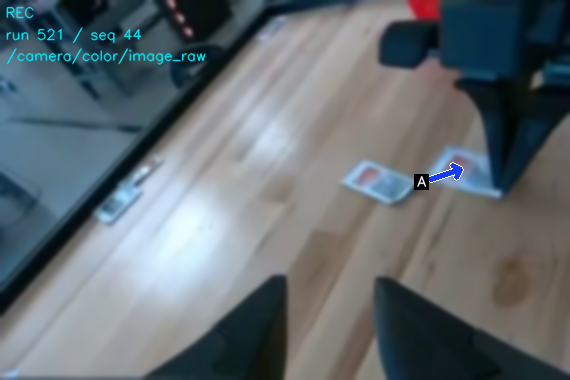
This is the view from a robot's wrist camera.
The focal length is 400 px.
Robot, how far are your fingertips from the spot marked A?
The spot marked A sits 24.7 cm from the gripper's fingertips.
